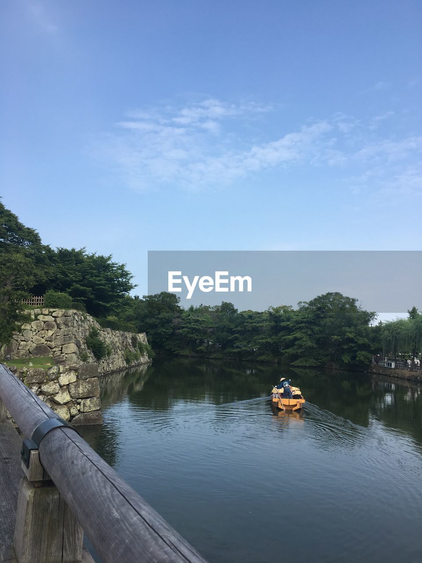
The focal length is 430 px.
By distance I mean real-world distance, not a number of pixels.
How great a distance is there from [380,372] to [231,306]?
1092 inches

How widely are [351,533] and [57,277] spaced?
23960 mm

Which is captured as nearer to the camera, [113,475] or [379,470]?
[113,475]

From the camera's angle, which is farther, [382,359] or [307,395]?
[382,359]

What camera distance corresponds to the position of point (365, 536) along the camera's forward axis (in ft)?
22.5

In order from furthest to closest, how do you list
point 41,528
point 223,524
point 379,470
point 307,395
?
point 307,395, point 379,470, point 223,524, point 41,528

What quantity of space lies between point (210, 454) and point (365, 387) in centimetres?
1957

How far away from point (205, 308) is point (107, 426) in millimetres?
59079

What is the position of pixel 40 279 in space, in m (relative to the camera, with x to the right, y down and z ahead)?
(-9.76, -0.14, 24.45)

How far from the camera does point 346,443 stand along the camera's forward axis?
12430mm

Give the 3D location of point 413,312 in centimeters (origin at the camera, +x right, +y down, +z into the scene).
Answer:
(2463, 376, 5194)

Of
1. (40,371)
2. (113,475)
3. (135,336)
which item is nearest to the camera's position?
(113,475)

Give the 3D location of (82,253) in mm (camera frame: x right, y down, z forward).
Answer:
(-9148, -1986, 30438)

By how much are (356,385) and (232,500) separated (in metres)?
22.7

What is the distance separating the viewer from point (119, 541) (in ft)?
4.30

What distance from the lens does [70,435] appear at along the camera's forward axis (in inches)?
77.0

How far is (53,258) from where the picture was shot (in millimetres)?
29188

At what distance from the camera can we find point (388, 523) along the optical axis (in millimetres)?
7359

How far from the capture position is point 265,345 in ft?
167

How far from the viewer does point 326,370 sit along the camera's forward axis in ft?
140

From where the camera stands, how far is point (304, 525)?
23.3 ft

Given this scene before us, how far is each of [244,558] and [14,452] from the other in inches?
156

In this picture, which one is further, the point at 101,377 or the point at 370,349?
the point at 370,349
